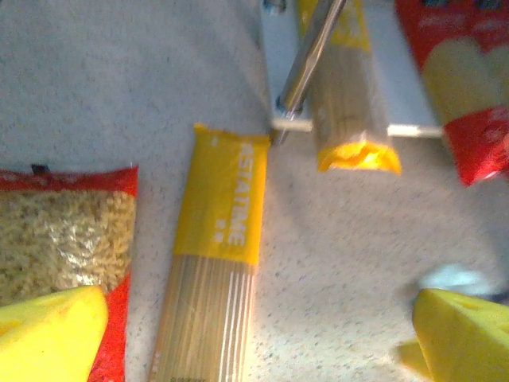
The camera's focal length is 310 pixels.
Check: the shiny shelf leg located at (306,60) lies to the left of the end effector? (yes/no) no
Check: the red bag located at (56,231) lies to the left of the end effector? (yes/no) yes
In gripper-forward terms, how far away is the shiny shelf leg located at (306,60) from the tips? 216 mm
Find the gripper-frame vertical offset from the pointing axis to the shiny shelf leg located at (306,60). up 53 mm
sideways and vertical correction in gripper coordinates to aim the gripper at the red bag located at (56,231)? left 165 mm; down 69 mm
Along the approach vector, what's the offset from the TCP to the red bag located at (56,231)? 136 mm
